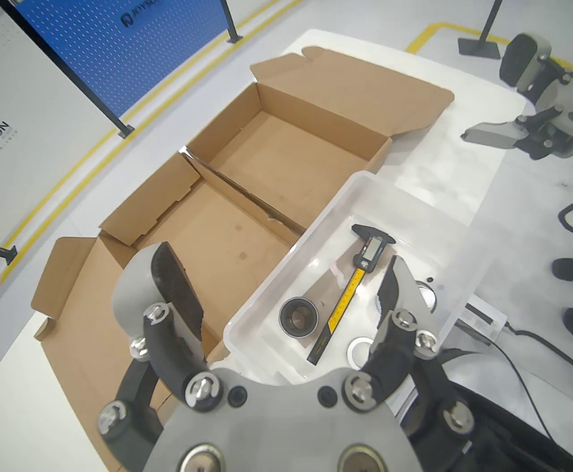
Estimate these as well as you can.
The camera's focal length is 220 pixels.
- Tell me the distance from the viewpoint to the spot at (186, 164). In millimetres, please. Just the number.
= 426
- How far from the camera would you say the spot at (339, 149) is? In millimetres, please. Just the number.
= 433
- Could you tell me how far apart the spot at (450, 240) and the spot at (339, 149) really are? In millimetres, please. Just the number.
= 264
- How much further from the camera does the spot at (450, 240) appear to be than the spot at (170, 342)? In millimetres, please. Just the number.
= 212
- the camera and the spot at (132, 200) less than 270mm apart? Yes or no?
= no
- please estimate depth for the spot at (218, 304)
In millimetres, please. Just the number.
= 367
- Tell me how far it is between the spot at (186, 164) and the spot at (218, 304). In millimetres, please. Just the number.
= 284
